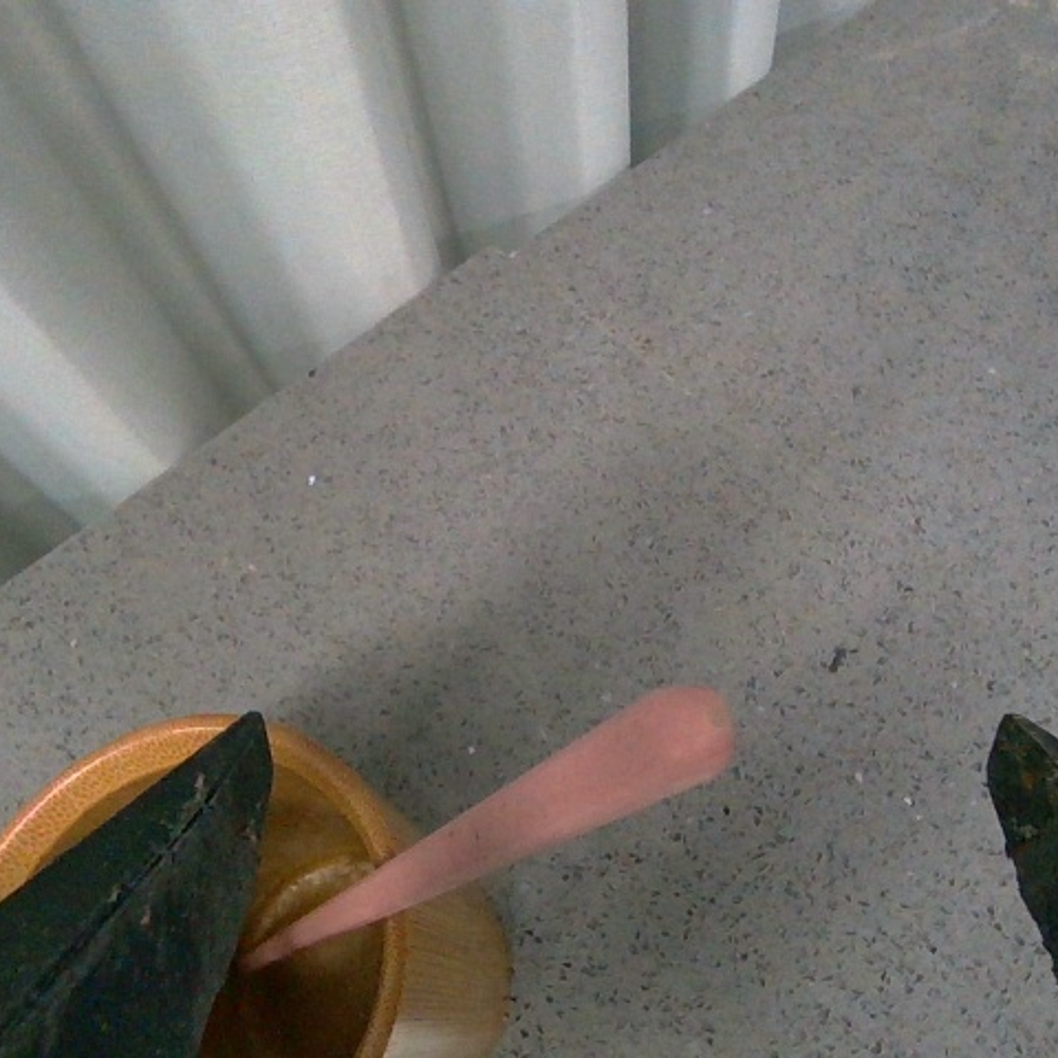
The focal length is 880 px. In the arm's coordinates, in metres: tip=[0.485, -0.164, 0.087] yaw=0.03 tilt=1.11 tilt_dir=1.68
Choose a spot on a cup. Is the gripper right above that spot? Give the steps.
Cup: pixel (408, 986)
Going straight down, the gripper lands at: (662, 960)
Gap right in the picture ~ -0.038 m
Gap up in the picture ~ -0.020 m
Picture right, in the arm's axes = (cos(yaw), sin(yaw)) = (cos(0.03), sin(0.03)) = (1.000, 0.030)
Picture up, in the arm's axes = (-sin(yaw), cos(yaw)) = (-0.030, 1.000)
Move = gap right * picture right + gap up * picture up = -0.038 * (1.000, 0.030) + (-0.020) * (-0.030, 1.000) = (-0.037, -0.021) m
Target = tip + move = (0.485, -0.164) + (-0.037, -0.021) = (0.448, -0.185) m
Length of the move = sqrt((-0.037)**2 + (-0.021)**2) = 0.043 m
Lined up (within 0.02 m)? 0.043 >= 0.02, so no
